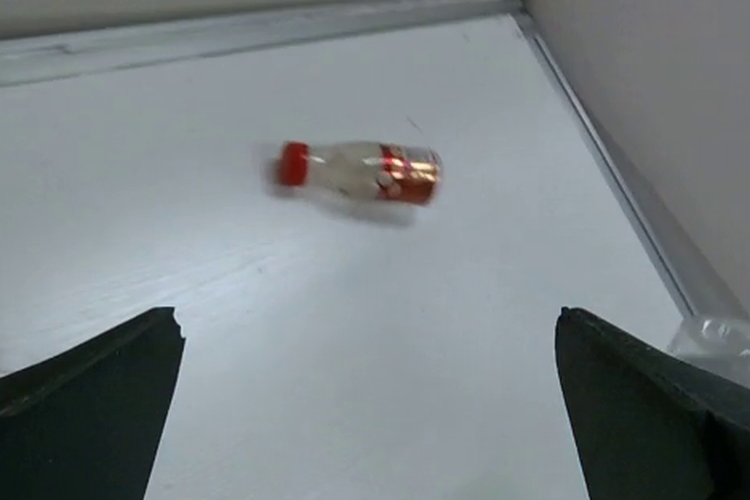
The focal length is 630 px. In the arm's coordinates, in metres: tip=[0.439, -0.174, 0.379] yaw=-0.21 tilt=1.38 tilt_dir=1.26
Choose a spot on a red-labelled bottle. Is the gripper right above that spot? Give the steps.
Red-labelled bottle: pixel (359, 170)
Going straight down, the gripper lands at: (135, 480)
Offset right in the image ≈ 0.142 m
Offset up in the image ≈ 0.272 m
Image right, in the arm's axes = (cos(yaw), sin(yaw)) = (cos(-0.21), sin(-0.21)) = (0.978, -0.208)
Image up, in the arm's axes = (-sin(yaw), cos(yaw)) = (0.208, 0.978)
Move = offset right · image right + offset up · image up = 0.142 · (0.978, -0.208) + 0.272 · (0.208, 0.978) = (0.195, 0.236) m
Goal = tip + move = (0.439, -0.174) + (0.195, 0.236) = (0.634, 0.062) m
Length of the move = √(0.195² + 0.236²) = 0.306 m
Lined up (within 0.02 m)? 0.306 ≥ 0.02, so no
